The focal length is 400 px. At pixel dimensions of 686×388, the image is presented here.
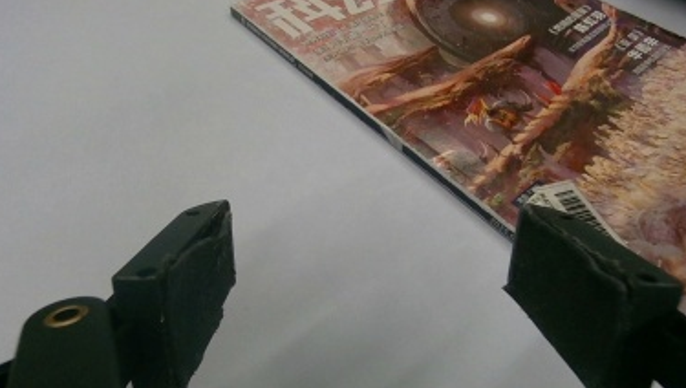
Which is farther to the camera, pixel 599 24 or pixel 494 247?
pixel 599 24

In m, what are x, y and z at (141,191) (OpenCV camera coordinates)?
(-0.081, -0.001, 0.158)

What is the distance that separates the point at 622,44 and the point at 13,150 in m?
0.318

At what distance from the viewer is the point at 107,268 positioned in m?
0.136

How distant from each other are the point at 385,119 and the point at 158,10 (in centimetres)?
16.6

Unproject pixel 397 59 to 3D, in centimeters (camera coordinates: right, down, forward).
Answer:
(2.9, -7.2, 21.4)

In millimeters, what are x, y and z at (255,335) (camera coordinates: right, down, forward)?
(-28, 45, 125)

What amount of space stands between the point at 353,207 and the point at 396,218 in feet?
0.056

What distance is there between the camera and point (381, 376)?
0.120m

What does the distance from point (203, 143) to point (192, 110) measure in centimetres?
2.3

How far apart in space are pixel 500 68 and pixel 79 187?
20.9 cm

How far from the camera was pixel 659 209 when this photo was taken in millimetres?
161

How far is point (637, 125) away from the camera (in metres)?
0.193

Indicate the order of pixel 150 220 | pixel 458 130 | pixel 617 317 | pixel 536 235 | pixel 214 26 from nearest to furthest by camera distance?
pixel 617 317, pixel 536 235, pixel 150 220, pixel 458 130, pixel 214 26

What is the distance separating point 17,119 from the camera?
17.8 cm

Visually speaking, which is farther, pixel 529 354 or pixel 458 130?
pixel 458 130

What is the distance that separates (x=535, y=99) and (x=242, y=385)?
7.25 inches

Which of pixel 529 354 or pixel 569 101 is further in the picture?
pixel 569 101

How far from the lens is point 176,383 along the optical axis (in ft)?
0.224

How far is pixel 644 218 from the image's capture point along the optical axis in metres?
0.158

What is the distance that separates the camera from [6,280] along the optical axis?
0.130 m

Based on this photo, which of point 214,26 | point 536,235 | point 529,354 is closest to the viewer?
point 536,235

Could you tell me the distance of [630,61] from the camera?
225 mm
